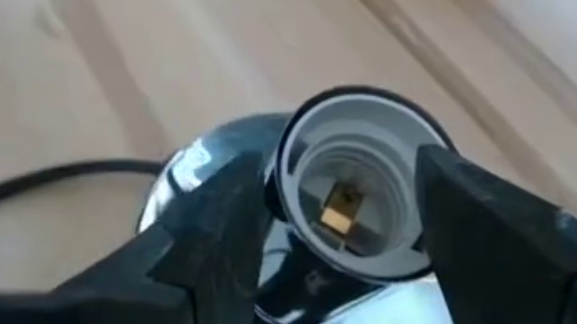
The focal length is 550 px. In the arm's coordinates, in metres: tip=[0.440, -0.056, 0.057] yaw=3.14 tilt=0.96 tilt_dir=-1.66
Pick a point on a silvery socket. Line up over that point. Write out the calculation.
Silvery socket: pixel (344, 190)
Going straight down, the gripper lands at: (338, 195)
Gap right in the image ≈ 0.002 m
Gap up in the image ≈ 0.002 m
Image right, in the arm's axes = (cos(yaw), sin(yaw)) = (cos(3.14), sin(3.14)) = (-1.000, 0.002)
Image up, in the arm's axes = (-sin(yaw), cos(yaw)) = (-0.002, -1.000)
Move = gap right × image right + gap up × image up = 0.002 × (-1.000, 0.002) + 0.002 × (-0.002, -1.000) = (-0.002, -0.002) m
New position = tip + move = (0.440, -0.056) + (-0.002, -0.002) = (0.438, -0.058) m
Distance to move = √((-0.002)² + (-0.002)²) = 0.003 m
Lined up to begin with (within 0.02 m)? 0.003 < 0.02, so yes
